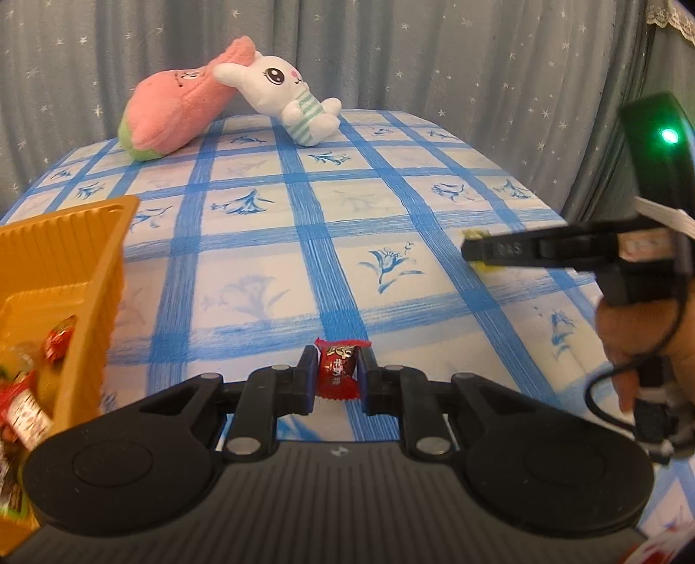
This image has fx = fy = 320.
(1) How far into the scene is the orange tray at column 65, row 269, counting from the camera? No need to be exact.
Solution: Around 21cm.
(2) Between the red wrapped candy at column 338, row 372 and the tablecloth at column 261, row 260, which is at greater depth?
Solution: The tablecloth is deeper.
(3) depth of the spot at pixel column 232, row 343
No need to be exact.
Solution: Around 20cm.
(4) Quick one: depth of the spot at pixel column 534, row 261? No need to be exact.
Solution: Approximately 17cm.
(5) What's the z-distance of the spot at pixel column 221, row 324 from the camera? No need to be exact.
Solution: 21cm, roughly.
(6) Need to know the nearer one: the spot at pixel column 464, row 138 or the spot at pixel column 76, row 197.
Solution: The spot at pixel column 76, row 197, by the look of it.
(7) nearer the camera? the spot at pixel column 84, row 150 or the spot at pixel column 179, row 124
Solution: The spot at pixel column 179, row 124.
